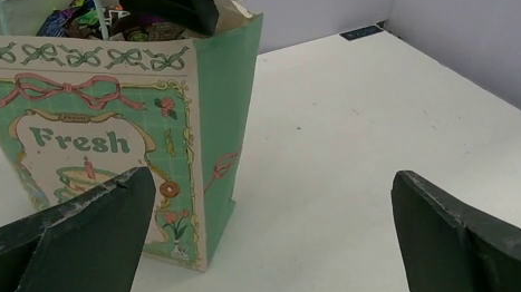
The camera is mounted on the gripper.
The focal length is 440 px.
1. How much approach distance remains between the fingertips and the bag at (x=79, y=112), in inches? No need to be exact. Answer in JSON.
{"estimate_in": 6}
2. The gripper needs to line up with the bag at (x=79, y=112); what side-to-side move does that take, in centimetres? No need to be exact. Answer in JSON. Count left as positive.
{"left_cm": 17}
